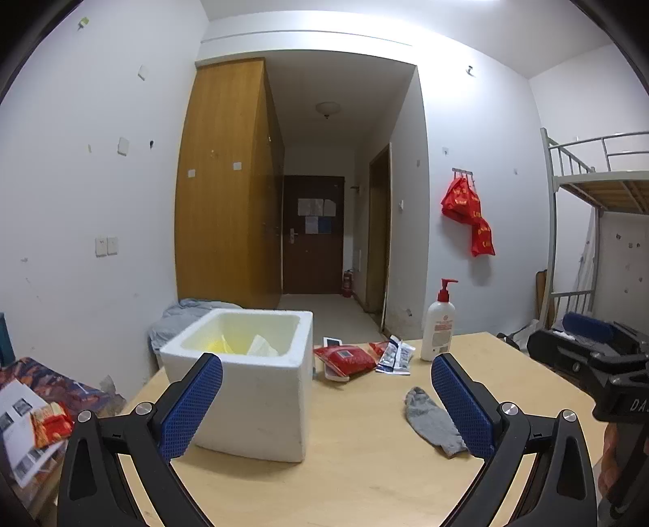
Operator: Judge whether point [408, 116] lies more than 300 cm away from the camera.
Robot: No.
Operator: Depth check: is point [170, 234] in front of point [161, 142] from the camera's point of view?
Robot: No.
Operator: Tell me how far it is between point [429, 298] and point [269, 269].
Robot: 170 cm.
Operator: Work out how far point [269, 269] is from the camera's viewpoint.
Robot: 269 cm.
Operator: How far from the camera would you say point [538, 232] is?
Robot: 173 cm.
